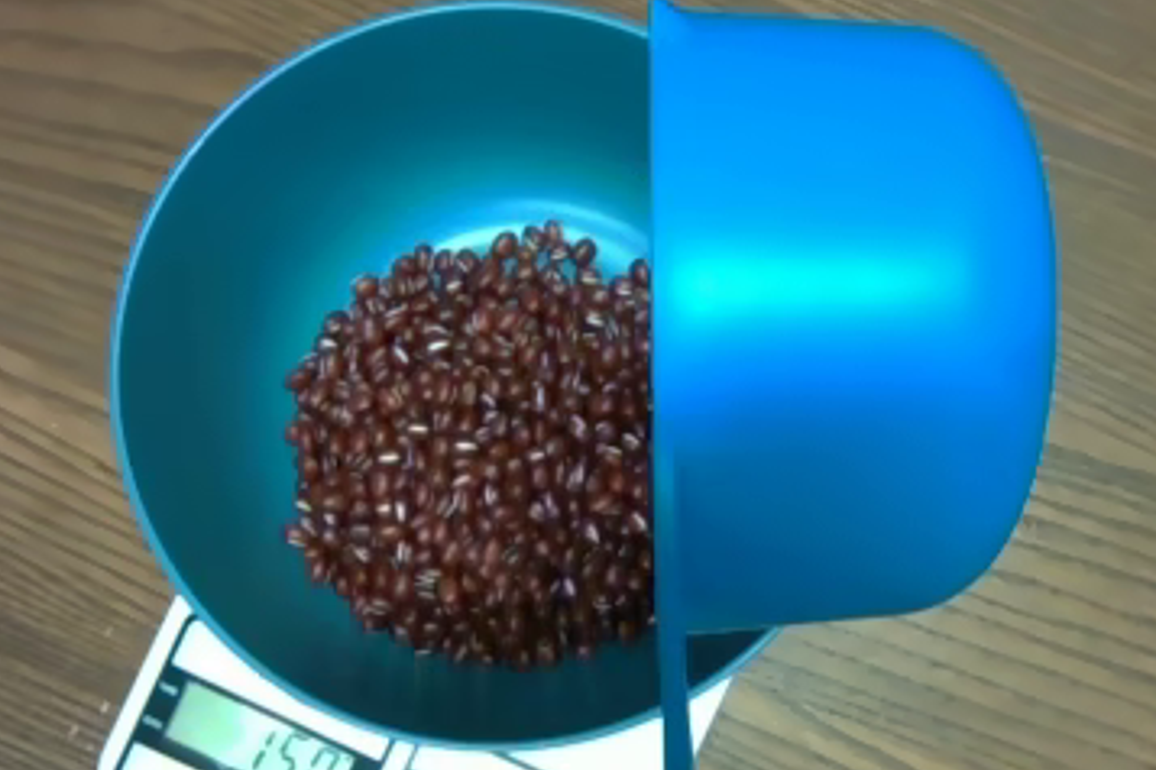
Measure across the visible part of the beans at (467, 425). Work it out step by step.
Physical span ≈ 11.2 cm
Endpoints: (465, 251), (471, 662)
Span in the image = √((471 - 465)² + (662 - 251)²) = 411 px
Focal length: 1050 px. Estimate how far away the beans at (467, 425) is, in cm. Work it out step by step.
Distance from the camera = focal length × physical span / span in the image = 1050 × 11.2 / 411 = 28.6 cm
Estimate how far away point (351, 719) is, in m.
0.22
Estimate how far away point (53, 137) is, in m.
0.33
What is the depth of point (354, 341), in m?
0.28
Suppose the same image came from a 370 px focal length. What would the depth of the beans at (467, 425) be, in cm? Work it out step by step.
Distance from the camera = focal length × physical span / span in the image = 370 × 11.2 / 411 = 10.1 cm
